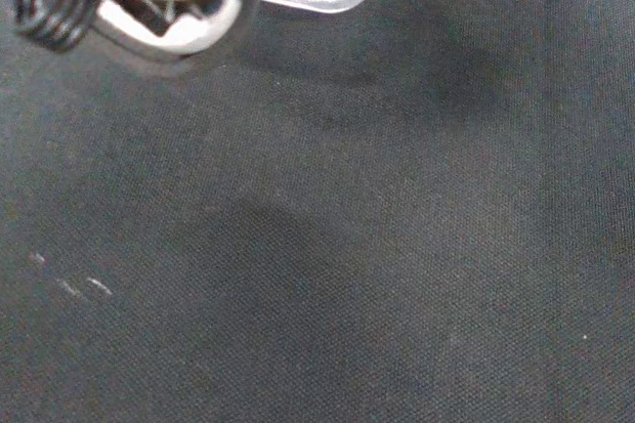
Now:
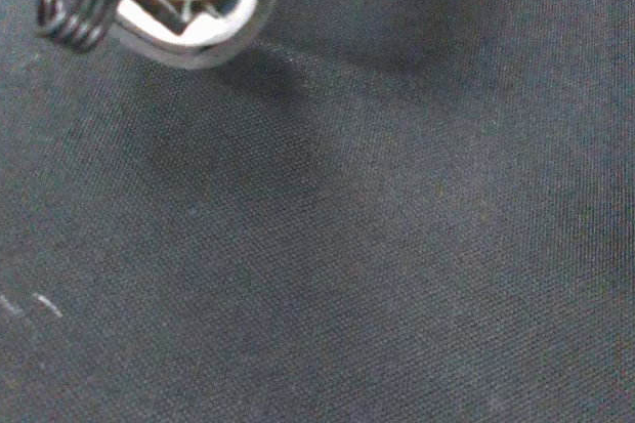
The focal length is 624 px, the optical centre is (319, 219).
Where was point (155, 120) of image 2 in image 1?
[172, 139]
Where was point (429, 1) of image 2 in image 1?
[389, 27]
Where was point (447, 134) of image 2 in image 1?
[408, 133]
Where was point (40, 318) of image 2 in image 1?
[94, 296]
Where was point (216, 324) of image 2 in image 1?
[231, 292]
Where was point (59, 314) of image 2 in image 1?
[109, 292]
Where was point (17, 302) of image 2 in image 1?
[76, 285]
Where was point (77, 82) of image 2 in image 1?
[109, 114]
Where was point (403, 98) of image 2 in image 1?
[371, 107]
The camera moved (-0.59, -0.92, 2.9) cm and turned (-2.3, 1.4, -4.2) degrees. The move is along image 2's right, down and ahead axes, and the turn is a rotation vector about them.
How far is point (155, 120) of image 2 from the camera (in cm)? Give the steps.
In image 1: (172, 139)
Lens distortion: small
Without the rotation = (172, 139) rotated by (2.3, -1.4, 4.2) degrees = (162, 102)
Parallax in y = 102 − 120 = -18 px
Pixels from centre = 102 − 219 = -117 px
Depth = (focal length × move down − pixels from centre × move ahead) / parallax = (624 × (-0.92) − (-117) × 2.9) / (-18) = (-574.08 − (-339.3)) / (-18) = -234.78 / (-18) = 13.0 cm
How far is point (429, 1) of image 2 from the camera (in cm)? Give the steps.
In image 1: (389, 27)
Lens distortion: small
Without the rotation = (389, 27) rotated by (2.3, -1.4, 4.2) degrees = (389, 5)
Parallax in x = 389 − 429 = -40 px
Pixels from centre = 389 − 319 = 70 px
Depth = (focal length × move right − pixels from centre × move ahead) / parallax = (624 × (-0.59) − 70 × 2.9) / (-40) = (-368.16 − 203) / (-40) = -571.16 / (-40) = 14.3 cm
